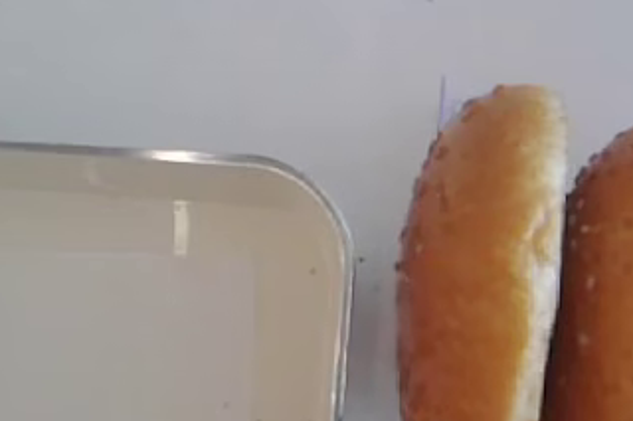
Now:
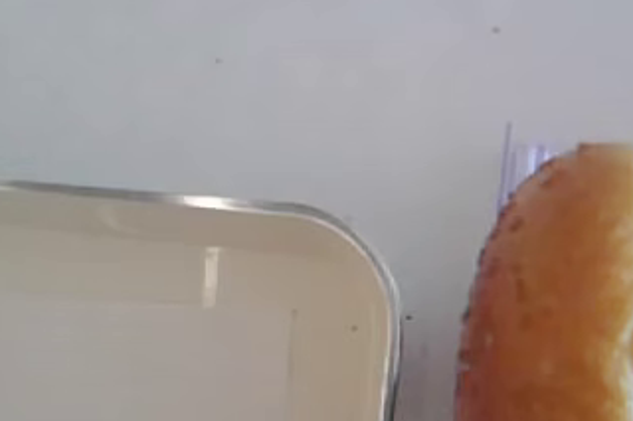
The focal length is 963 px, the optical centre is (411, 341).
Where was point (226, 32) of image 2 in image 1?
[187, 4]
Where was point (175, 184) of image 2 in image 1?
[143, 140]
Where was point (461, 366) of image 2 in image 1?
[399, 276]
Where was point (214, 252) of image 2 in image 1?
[182, 204]
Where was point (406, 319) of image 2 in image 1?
[359, 260]
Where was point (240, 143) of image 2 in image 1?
[203, 105]
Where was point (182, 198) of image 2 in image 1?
[152, 153]
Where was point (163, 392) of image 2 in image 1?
[139, 335]
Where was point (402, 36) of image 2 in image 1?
[348, 4]
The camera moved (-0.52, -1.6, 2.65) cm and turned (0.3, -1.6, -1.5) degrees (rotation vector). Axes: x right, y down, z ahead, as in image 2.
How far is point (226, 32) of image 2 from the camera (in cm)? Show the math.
Same point in image 1: (187, 4)
Lens distortion: small
Corrected for the turn = (187, 4) rotated by (-0.3, 1.6, 1.5) degrees = (224, 6)
Disparity in y = 6 − 32 = -26 px
Pixels from centre = 6 − 341 = -335 px
Depth = (focal length × move down − pixels from centre × move ahead) / disparity = (963 × (-1.6) − (-335) × 2.65) / (-26) = (-1540.8 − (-887.75)) / (-26) = -653.05 / (-26) = 25.1 cm
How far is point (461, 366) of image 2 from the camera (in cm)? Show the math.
Same point in image 1: (399, 276)
Lens distortion: small
Corrected for the turn = (399, 276) rotated by (-0.3, 1.6, 1.5) degrees = (428, 281)
Disparity in y = 281 − 366 = -85 px
Pixels from centre = 281 − 341 = -60 px
Depth = (focal length × move down − pixels from centre × move ahead) / disparity = (963 × (-1.6) − (-60) × 2.65) / (-85) = (-1540.8 − (-159)) / (-85) = -1381.8 / (-85) = 16.3 cm
